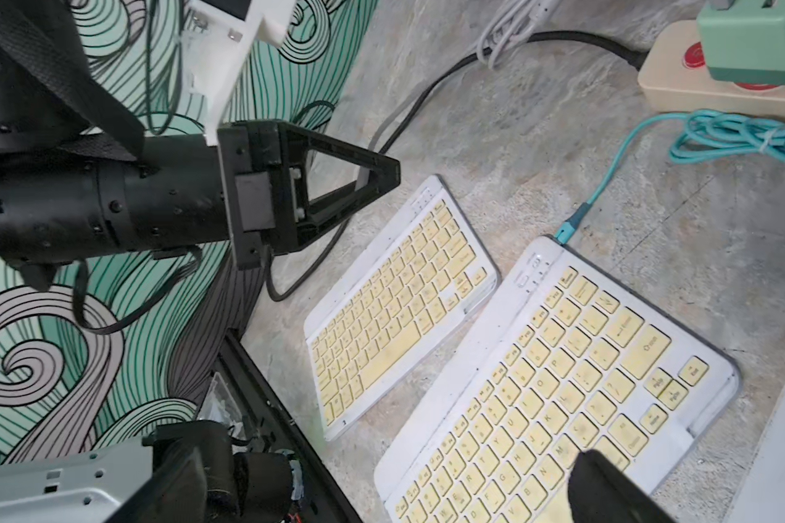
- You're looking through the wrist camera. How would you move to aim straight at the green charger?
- 17.9cm right; 7.8cm up
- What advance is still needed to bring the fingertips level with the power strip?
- 21.3cm
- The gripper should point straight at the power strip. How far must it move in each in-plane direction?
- 18.3cm right; 5.2cm up
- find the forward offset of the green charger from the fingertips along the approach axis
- 15.9cm
